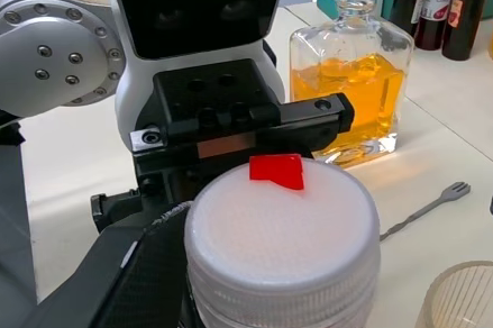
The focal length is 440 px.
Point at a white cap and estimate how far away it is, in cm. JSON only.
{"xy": [284, 261], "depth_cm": 7.7}
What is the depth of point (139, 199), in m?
0.14
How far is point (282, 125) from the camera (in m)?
0.14
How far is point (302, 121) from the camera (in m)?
0.14
